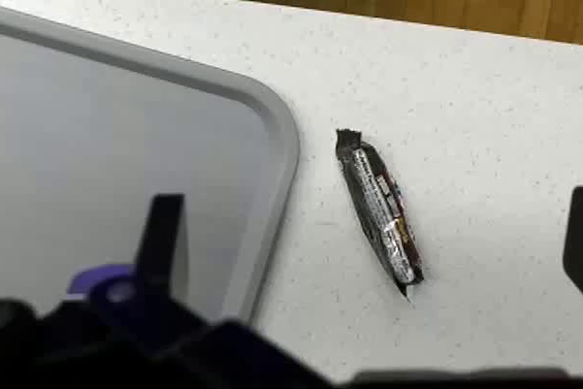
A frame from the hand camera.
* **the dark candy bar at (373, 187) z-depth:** 21 inches
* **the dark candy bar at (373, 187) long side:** 5 inches
